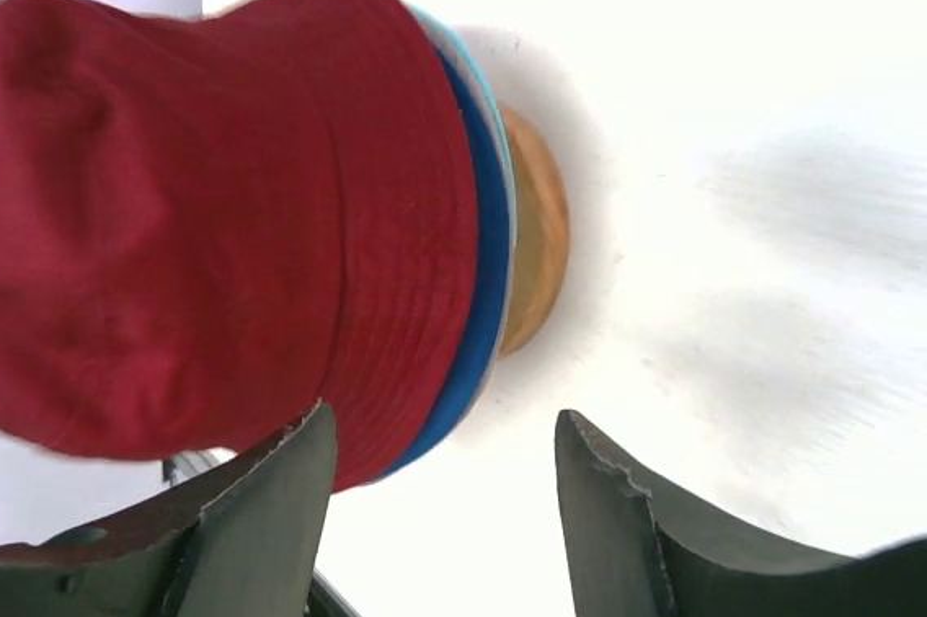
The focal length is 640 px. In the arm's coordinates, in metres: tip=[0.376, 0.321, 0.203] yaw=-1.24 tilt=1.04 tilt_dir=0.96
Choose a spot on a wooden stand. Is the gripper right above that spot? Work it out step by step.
Wooden stand: pixel (541, 258)
Spot straight below the gripper: (755, 361)
Gap right in the picture ≈ -0.098 m
Gap up in the picture ≈ 0.045 m
Picture right, in the arm's axes = (cos(yaw), sin(yaw)) = (cos(-1.24), sin(-1.24)) = (0.325, -0.946)
Picture up, in the arm's axes = (-sin(yaw), cos(yaw)) = (0.946, 0.325)
Move = gap right × picture right + gap up × picture up = -0.098 × (0.325, -0.946) + 0.045 × (0.946, 0.325) = (0.011, 0.107) m
New position = tip + move = (0.376, 0.321) + (0.011, 0.107) = (0.387, 0.428) m
Distance to move = √(0.011² + 0.107²) = 0.108 m
Lined up (within 0.02 m)? 0.108 ≥ 0.02, so no
